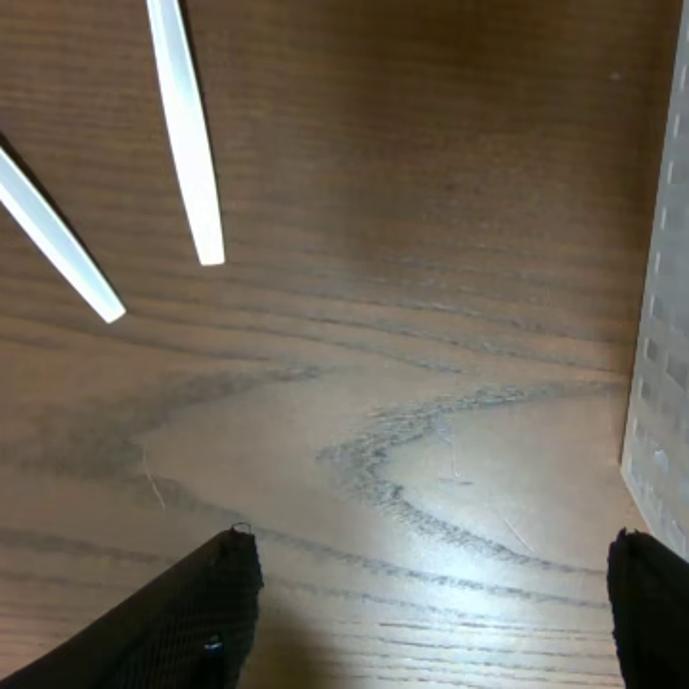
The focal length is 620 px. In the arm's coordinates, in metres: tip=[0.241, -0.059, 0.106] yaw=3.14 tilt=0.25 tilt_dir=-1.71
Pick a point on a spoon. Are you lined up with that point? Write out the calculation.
Spoon: at (25, 198)
Spot straight below the gripper: (413, 373)
Offset right in the picture ≈ -0.123 m
Offset up in the picture ≈ 0.057 m
Picture right, in the arm's axes = (cos(yaw), sin(yaw)) = (cos(3.14), sin(3.14)) = (-1.000, 0.002)
Picture up, in the arm's axes = (-sin(yaw), cos(yaw)) = (-0.002, -1.000)
Move = offset right × picture right + offset up × picture up = -0.123 × (-1.000, 0.002) + 0.057 × (-0.002, -1.000) = (0.123, -0.057) m
Target = tip + move = (0.241, -0.059) + (0.123, -0.057) = (0.364, -0.116) m
Length of the move = √(0.123² + (-0.057)²) = 0.136 m
Lined up (within 0.02 m)? 0.136 ≥ 0.02, so no
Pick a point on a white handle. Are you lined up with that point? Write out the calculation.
White handle: at (175, 60)
Spot straight below the gripper: (413, 373)
Offset right in the picture ≈ -0.073 m
Offset up in the picture ≈ 0.098 m
Picture right, in the arm's axes = (cos(yaw), sin(yaw)) = (cos(3.14), sin(3.14)) = (-1.000, 0.002)
Picture up, in the arm's axes = (-sin(yaw), cos(yaw)) = (-0.002, -1.000)
Move = offset right × picture right + offset up × picture up = -0.073 × (-1.000, 0.002) + 0.098 × (-0.002, -1.000) = (0.073, -0.098) m
Target = tip + move = (0.241, -0.059) + (0.073, -0.098) = (0.314, -0.157) m
Length of the move = √(0.073² + (-0.098)²) = 0.122 m
Lined up (within 0.02 m)? 0.122 ≥ 0.02, so no
